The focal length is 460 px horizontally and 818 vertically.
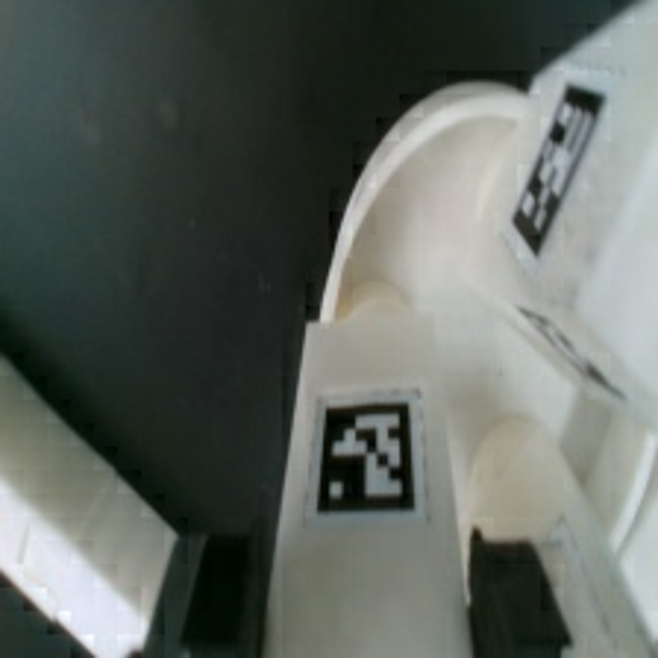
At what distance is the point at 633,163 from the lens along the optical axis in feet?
0.22

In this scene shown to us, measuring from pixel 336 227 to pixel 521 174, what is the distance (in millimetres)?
68

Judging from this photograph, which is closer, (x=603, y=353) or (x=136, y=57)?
(x=603, y=353)

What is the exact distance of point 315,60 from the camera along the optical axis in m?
0.15

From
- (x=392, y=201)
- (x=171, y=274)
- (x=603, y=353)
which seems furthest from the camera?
(x=171, y=274)

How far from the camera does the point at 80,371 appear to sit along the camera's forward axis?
183 millimetres

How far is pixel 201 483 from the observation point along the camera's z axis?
0.19 metres

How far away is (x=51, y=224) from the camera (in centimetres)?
17.3

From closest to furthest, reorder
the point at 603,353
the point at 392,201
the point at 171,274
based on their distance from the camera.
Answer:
the point at 603,353, the point at 392,201, the point at 171,274

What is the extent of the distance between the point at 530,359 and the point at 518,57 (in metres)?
0.06

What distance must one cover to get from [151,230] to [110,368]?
37 millimetres

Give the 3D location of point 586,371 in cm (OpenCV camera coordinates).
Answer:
(5.4, 0.6, 9.9)

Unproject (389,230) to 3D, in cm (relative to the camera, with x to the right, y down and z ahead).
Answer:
(1.8, -1.7, 15.3)

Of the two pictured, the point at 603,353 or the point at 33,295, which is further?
the point at 33,295

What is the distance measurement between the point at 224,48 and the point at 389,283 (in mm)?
71

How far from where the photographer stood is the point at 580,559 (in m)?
0.11

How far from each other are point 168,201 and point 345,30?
0.07 meters

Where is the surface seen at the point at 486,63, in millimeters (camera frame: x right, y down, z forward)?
(49, -47, 150)

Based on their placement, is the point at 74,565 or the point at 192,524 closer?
the point at 74,565

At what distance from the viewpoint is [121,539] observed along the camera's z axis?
0.576 feet

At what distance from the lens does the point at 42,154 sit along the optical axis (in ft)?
0.55

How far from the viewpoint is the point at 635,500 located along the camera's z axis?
142 millimetres

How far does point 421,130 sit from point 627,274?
0.231 feet
